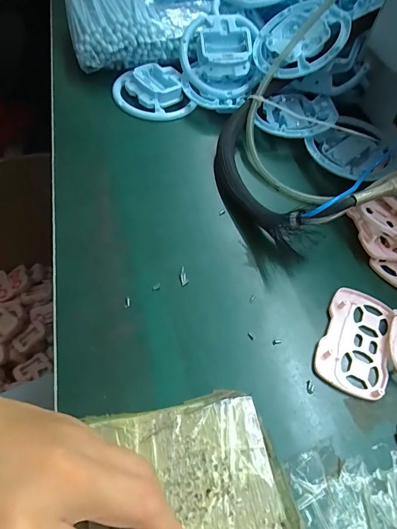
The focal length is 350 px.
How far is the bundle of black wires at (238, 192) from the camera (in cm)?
35.4
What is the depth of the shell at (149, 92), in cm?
42.8
